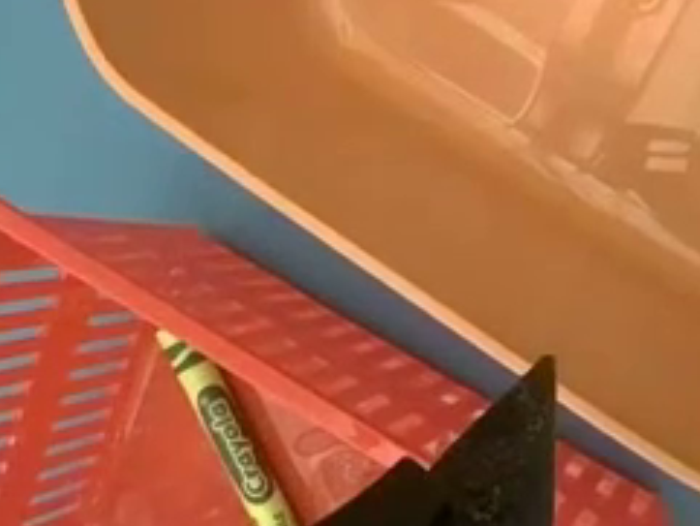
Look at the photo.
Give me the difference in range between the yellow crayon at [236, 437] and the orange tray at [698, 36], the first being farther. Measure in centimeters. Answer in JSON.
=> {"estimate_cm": 6.3}
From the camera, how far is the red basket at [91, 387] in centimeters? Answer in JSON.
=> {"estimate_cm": 24.0}
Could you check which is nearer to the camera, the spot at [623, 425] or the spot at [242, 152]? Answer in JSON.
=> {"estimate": "spot at [623, 425]"}
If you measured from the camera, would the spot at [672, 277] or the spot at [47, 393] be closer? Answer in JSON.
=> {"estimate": "spot at [672, 277]"}
